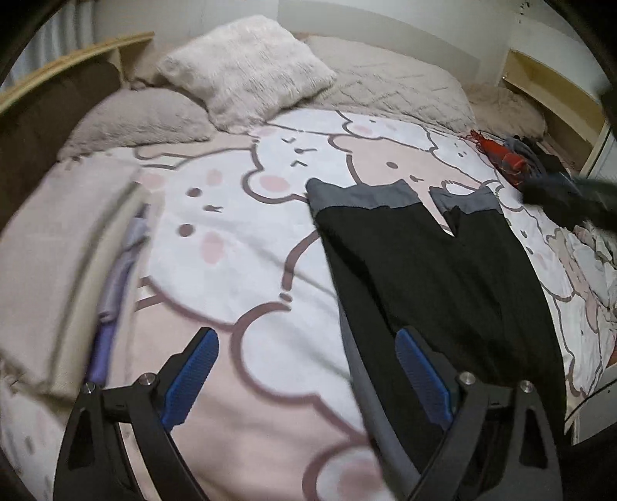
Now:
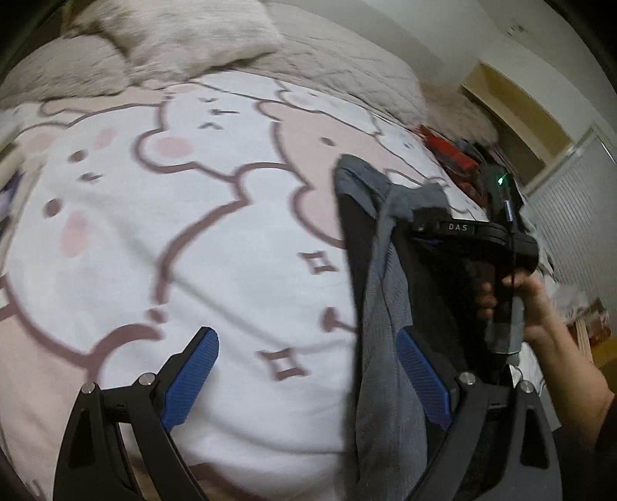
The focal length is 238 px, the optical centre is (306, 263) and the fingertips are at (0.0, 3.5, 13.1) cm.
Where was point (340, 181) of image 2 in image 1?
[407, 198]
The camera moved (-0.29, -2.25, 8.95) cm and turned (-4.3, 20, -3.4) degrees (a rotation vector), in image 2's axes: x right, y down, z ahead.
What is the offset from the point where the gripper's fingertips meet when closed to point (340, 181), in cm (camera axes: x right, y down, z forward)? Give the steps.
In image 1: (407, 198)
Lens distortion: too large to triangulate
Estimated depth ~ 28.5 cm
Right of the camera ~ 4.4 cm
Down from the camera ~ -10.4 cm
From the fingertips = (right, down, depth) - fingertips = (4.4, -10.4, 28.5) - (0.0, 3.5, 13.1) = (4.4, -13.9, 15.4) cm
If I closed now, would that point be between the fingertips? no
